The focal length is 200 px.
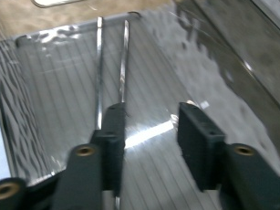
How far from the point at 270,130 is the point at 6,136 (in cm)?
21.0

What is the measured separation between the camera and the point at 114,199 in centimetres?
15.2

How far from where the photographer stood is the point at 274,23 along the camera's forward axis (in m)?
0.287

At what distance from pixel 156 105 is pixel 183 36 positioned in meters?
0.087

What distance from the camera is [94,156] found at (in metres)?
0.067

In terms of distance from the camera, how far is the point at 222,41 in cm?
21.1

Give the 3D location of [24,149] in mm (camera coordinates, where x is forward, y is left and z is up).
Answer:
(110, 65, -26)

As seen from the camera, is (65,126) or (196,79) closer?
(65,126)

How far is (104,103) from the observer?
0.189 m

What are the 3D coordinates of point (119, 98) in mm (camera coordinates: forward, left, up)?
(194, 20, 7)

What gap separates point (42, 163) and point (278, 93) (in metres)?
0.203

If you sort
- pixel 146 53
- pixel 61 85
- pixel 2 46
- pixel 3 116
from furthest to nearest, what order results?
pixel 146 53 → pixel 61 85 → pixel 2 46 → pixel 3 116

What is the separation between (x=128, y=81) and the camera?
0.204 meters

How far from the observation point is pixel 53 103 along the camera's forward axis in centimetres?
18.1

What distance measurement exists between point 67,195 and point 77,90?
0.152m

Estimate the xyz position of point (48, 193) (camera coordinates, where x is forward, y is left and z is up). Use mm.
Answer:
(63, 30, -29)

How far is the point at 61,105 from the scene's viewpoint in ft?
0.595

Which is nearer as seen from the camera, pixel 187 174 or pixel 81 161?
pixel 81 161

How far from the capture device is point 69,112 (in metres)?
0.180

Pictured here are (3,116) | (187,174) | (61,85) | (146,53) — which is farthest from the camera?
(146,53)

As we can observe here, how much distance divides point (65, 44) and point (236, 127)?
0.198 metres

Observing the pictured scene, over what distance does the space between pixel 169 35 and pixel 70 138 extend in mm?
150

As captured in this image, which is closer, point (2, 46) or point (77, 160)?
point (77, 160)
